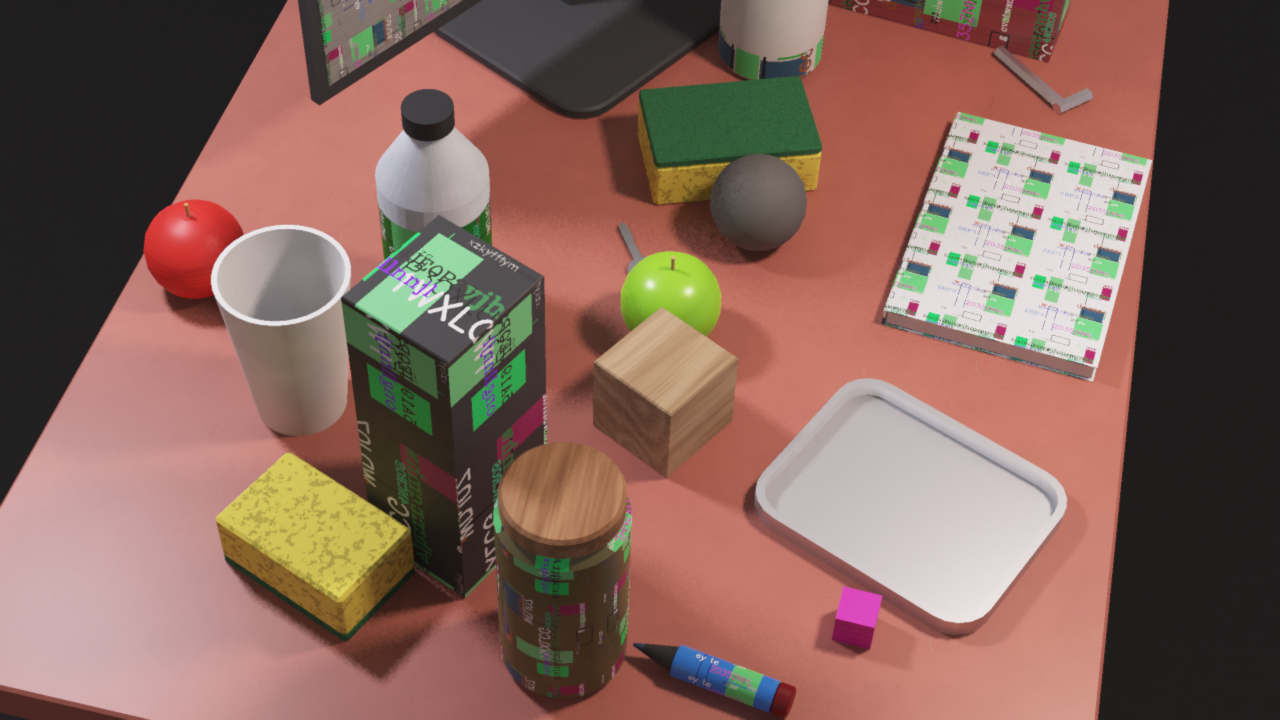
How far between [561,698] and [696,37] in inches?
21.42

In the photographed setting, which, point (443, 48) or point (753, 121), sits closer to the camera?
point (753, 121)

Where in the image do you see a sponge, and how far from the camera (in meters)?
(723, 133), 1.286 meters

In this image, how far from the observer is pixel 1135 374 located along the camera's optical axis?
2.393 m

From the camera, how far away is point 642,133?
131.5 cm

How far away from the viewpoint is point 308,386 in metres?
1.124

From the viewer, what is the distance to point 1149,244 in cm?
254.0

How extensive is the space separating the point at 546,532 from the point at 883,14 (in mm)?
627

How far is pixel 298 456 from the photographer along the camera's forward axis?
1153 millimetres

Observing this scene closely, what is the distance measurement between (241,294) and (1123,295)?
1.819 feet

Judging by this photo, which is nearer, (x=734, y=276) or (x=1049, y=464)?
(x=1049, y=464)

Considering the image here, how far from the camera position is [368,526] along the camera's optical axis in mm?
1071

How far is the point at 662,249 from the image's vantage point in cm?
127.2

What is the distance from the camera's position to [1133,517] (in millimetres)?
2251

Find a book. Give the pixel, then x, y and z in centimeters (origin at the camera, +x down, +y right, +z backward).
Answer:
[1020, 246], at (-7.3, 24.5, -126.2)

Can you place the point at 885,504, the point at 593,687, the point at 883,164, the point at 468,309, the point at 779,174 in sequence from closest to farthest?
the point at 468,309 → the point at 593,687 → the point at 885,504 → the point at 779,174 → the point at 883,164

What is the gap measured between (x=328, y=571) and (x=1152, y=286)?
166.9 centimetres

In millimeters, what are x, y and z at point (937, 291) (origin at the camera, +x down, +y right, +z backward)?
(-43, 188, -1234)

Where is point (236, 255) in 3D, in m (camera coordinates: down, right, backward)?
(-0.059, -0.230, -1.114)
